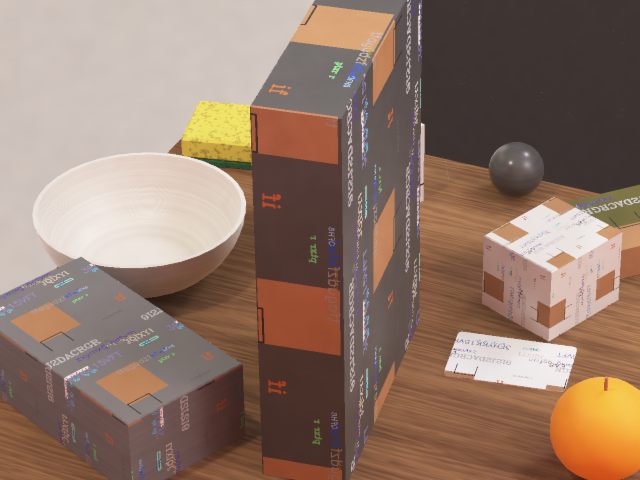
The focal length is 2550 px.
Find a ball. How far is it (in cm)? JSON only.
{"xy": [516, 169], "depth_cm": 195.2}
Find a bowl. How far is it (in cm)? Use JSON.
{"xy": [142, 219], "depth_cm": 194.0}
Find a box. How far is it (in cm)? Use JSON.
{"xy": [551, 268], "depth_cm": 179.0}
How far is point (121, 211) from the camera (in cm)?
194.0
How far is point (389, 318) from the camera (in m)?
1.741
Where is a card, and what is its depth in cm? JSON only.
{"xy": [510, 361], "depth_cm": 179.9}
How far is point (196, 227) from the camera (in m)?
1.927
